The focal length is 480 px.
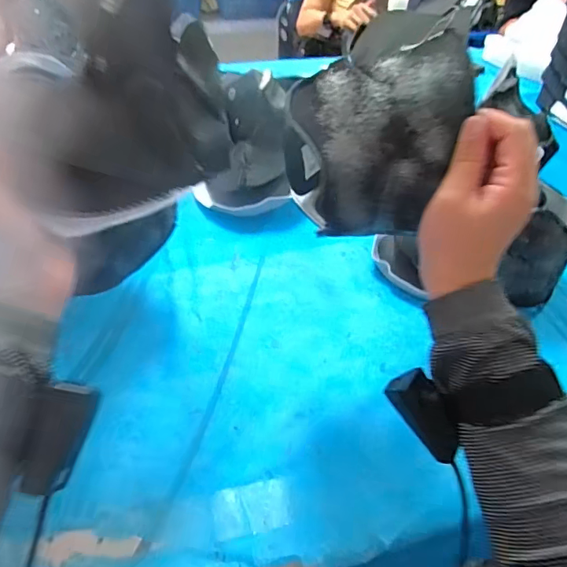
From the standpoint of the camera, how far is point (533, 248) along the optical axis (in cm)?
59.5

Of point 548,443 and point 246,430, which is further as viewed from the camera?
point 246,430

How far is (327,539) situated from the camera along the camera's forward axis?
0.434 meters

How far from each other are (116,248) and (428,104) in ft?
1.137

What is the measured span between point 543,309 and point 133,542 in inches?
22.85

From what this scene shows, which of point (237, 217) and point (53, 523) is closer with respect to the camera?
point (53, 523)

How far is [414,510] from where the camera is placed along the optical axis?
0.457 metres

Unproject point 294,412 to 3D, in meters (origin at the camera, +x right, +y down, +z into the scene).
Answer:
(0.012, 0.142, 0.527)

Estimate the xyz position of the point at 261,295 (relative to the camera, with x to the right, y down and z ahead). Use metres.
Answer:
(-0.030, 0.016, 0.655)

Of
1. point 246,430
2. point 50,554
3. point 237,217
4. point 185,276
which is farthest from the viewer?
point 237,217

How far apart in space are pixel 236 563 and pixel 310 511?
8.0 centimetres

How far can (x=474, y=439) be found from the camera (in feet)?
1.093

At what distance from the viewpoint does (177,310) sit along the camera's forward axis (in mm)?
634

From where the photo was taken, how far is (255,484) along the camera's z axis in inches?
18.46

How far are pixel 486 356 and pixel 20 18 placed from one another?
5.974ft

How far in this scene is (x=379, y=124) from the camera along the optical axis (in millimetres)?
334

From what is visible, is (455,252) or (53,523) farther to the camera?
(53,523)

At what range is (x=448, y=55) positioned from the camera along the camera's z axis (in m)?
0.330

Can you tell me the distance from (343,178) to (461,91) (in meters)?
0.095

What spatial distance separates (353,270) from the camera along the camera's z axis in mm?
700

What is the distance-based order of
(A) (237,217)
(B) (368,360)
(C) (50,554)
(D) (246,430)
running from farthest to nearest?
1. (A) (237,217)
2. (B) (368,360)
3. (D) (246,430)
4. (C) (50,554)

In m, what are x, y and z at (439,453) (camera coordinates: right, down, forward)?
(0.123, 0.133, 0.377)

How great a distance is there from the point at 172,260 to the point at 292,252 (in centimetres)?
17.9
